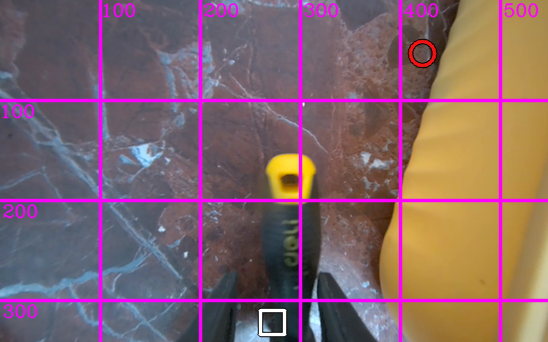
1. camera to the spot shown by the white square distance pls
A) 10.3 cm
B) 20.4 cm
A
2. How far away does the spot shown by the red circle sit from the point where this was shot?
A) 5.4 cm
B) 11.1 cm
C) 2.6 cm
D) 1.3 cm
B
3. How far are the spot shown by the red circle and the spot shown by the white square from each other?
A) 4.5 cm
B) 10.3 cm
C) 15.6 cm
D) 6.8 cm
C
